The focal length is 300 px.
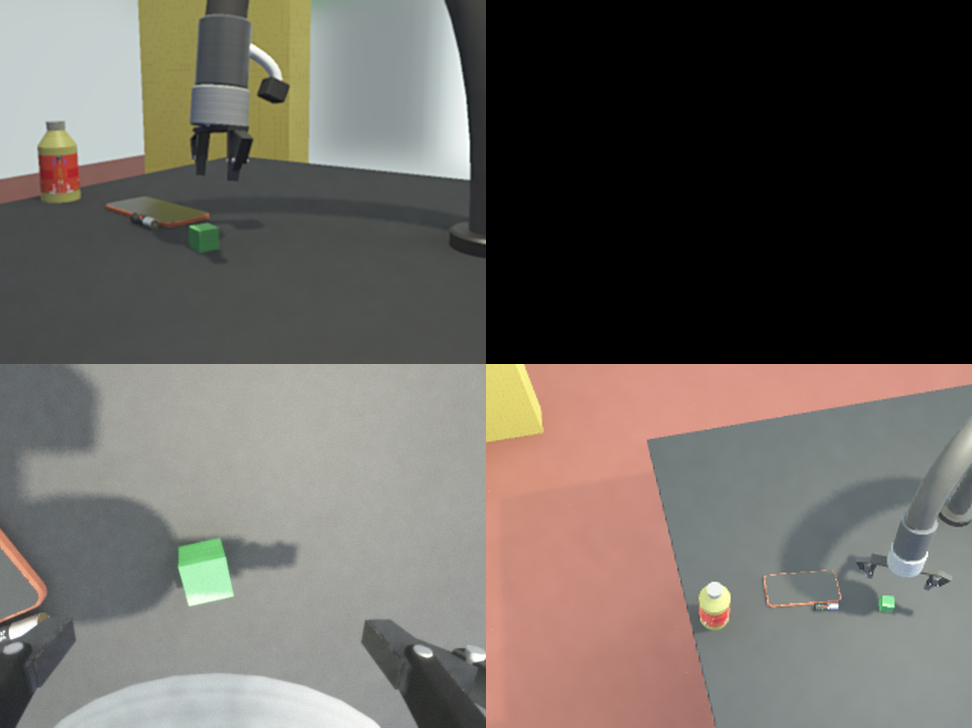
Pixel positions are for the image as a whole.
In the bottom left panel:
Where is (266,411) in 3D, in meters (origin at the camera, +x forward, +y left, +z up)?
(0.158, -0.012, 0.070)

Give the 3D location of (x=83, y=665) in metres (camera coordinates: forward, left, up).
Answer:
(0.205, 0.112, -0.084)

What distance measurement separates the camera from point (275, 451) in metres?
0.17

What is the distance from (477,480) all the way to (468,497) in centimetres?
1.0

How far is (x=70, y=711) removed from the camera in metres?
0.22

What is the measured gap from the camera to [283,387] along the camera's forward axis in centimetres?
15.5

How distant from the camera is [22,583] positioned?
0.537ft

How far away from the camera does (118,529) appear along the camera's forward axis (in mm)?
169

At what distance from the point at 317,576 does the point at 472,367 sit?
0.460 feet

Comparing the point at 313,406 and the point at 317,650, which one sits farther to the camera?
the point at 317,650

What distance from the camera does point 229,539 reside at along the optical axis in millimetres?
185

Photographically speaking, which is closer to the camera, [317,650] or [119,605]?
[119,605]

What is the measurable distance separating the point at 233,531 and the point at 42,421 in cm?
11.3

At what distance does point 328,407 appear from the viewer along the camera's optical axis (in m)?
0.16

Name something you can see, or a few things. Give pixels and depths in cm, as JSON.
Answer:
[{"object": "battery", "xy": [6, 631], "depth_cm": 17.1}, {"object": "cube", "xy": [204, 571], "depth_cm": 16.2}]

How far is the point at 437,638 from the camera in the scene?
256mm

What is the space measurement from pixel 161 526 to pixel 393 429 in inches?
5.55
